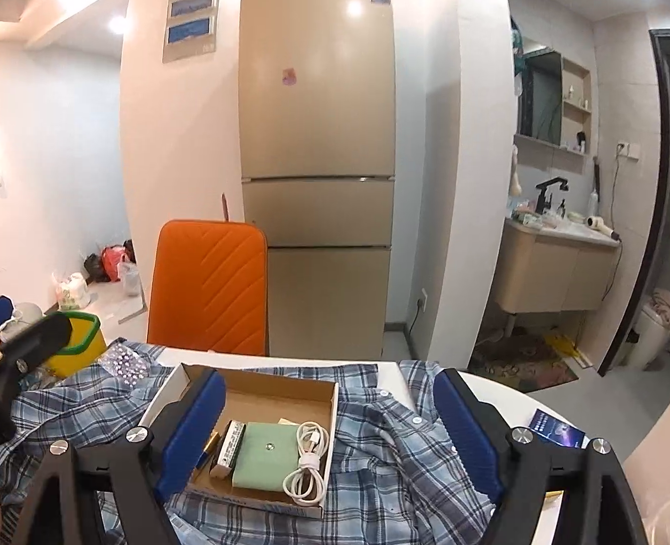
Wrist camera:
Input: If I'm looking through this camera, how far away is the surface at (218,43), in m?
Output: 1.16
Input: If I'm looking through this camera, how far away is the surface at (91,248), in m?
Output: 2.43
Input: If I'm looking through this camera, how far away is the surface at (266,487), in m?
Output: 0.25
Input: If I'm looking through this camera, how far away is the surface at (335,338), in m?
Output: 1.24
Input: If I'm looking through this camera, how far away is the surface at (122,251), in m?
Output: 2.37
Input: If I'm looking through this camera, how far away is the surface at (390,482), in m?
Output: 0.29
